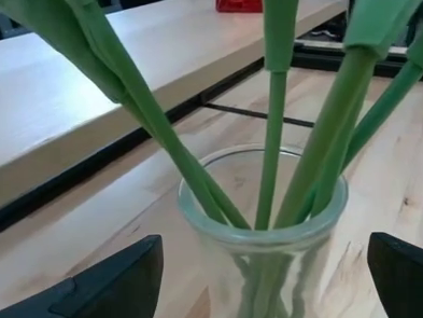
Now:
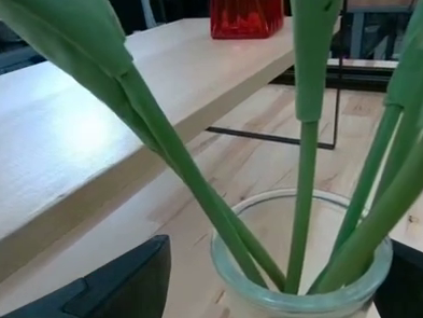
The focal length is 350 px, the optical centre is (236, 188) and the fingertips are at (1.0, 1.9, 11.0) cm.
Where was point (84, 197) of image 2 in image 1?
[70, 144]
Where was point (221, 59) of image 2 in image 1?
[222, 30]
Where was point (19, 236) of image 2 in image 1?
[5, 172]
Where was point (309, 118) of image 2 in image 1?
[278, 68]
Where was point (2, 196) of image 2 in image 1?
out of view
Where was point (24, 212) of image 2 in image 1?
[11, 152]
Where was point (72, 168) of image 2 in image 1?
[62, 118]
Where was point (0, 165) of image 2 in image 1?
out of view
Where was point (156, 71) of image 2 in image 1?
[157, 39]
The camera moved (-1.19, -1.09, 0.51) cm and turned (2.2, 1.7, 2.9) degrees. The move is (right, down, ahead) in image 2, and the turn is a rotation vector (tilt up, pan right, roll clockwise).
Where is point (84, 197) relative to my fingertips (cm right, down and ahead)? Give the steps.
In image 1: (70, 144)
Lens distortion: small
Corrected for the turn = (70, 144) rotated by (-2.2, -1.7, -2.9) degrees = (56, 166)
Disparity in y = 166 - 197 = -31 px
Pixels from centre = 166 - 188 = -22 px
Depth = (focal length * move down - pixels from centre * move ahead) / disparity = (350 * (-1.09) - (-22) * 0.51) / (-31) = (-381.5 - (-11.22)) / (-31) = -370.28 / (-31) = 11.9 cm
Right of the camera = (x - centre x) * depth / focal length = (84 - 236) * 11.9 / 350 = -5.2 cm
Down from the camera = (y - centre y) * depth / focal length = (197 - 188) * 11.9 / 350 = 0.3 cm
Offset = (right, down, depth) - fingertips = (-5.2, 0.3, 11.9) - (1.0, 1.9, 11.0) = (-6.2, -1.6, 0.9) cm
Between the fingers? no
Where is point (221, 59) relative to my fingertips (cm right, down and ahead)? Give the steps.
In image 1: (222, 30)
Lens distortion: small
Corrected for the turn = (222, 30) rotated by (-2.2, -1.7, -2.9) degrees = (204, 47)
Disparity in x = 204 - 221 = -17 px
Pixels from centre = 204 - 236 = -32 px
Depth = (focal length * move right - pixels from centre * move ahead) / disparity = (350 * (-1.19) - (-32) * 0.51) / (-17) = (-416.5 - (-16.32)) / (-17) = -400.18 / (-17) = 23.5 cm
Right of the camera = (x - centre x) * depth / focal length = (221 - 236) * 23.5 / 350 = -1.0 cm
Down from the camera = (y - centre y) * depth / focal length = (59 - 188) * 23.5 / 350 = -8.7 cm
Offset = (right, down, depth) - fingertips = (-1.0, -8.7, 23.5) - (1.0, 1.9, 11.0) = (-2.0, -10.6, 12.5) cm
Between the fingers? no
